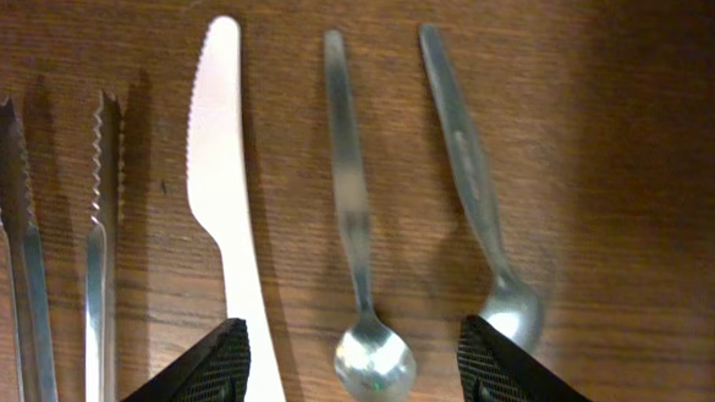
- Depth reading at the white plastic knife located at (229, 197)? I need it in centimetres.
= 14.5
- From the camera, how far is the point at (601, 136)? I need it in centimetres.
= 13.8
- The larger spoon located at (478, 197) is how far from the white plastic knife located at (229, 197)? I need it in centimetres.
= 8.9
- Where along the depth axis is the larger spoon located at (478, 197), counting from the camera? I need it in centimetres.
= 13.7
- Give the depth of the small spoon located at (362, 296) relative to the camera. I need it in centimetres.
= 14.4
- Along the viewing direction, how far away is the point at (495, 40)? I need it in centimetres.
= 13.8
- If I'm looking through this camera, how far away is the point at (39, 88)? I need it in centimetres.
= 15.1
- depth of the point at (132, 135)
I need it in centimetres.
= 14.9
